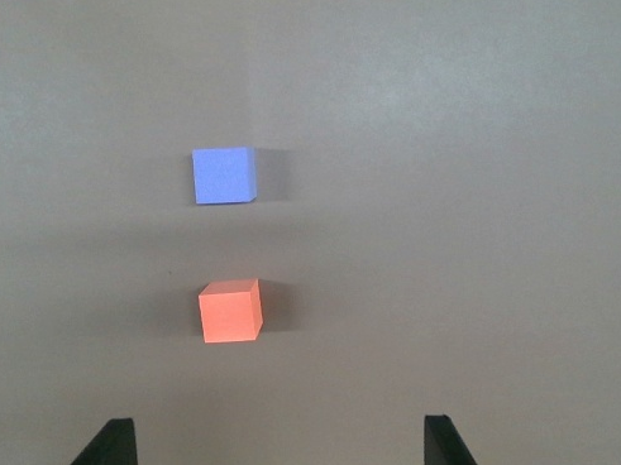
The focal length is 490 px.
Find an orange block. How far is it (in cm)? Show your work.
Location: (229, 302)
Opposite edges: (228, 280), (233, 341)
Size in pixels = sqrt((233 - 228)^2 + (341 - 280)^2) = 61 px
True size: about 7.5 cm
Distance = focal length * true size / size in pixels = 490 * 7.5 / 61 = 60.2 cm
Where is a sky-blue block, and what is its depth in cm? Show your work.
Location: (224, 169)
Opposite edges: (193, 177), (254, 174)
Size in pixels = sqrt((254 - 193)^2 + (177 - 174)^2) = 61 px
True size: about 6.6 cm
Distance = focal length * true size / size in pixels = 490 * 6.6 / 61 = 53.0 cm
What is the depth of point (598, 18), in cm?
54.4
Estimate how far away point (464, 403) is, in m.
0.651
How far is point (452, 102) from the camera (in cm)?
57.1
